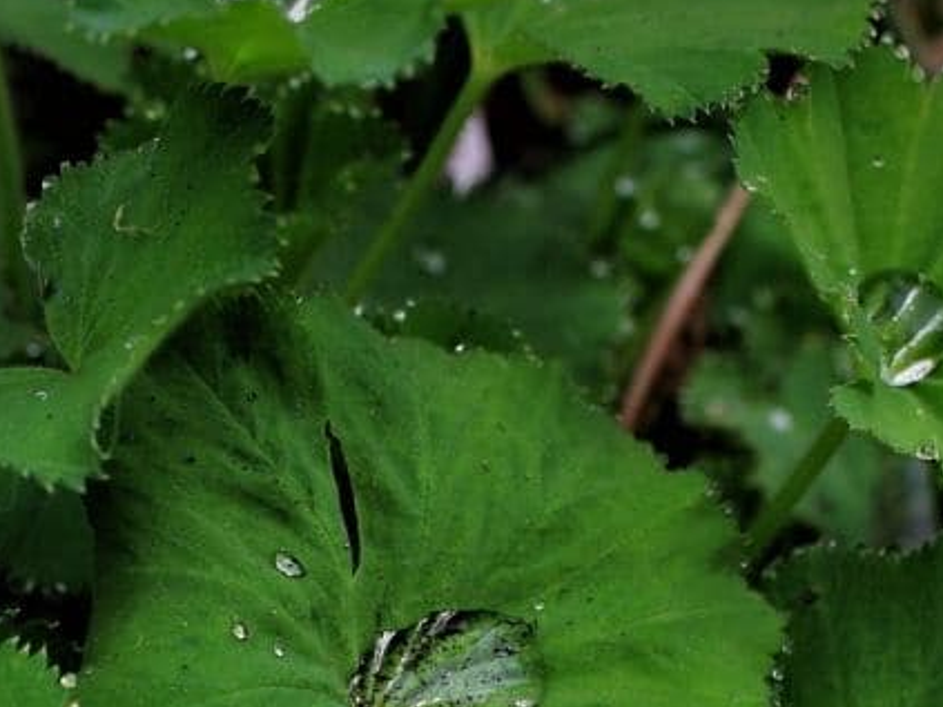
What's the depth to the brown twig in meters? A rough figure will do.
Looks like 0.36 meters.
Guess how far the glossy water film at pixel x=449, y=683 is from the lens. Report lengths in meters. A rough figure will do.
Roughly 0.26 meters from the viewpoint.
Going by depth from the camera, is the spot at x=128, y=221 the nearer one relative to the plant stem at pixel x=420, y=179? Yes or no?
yes
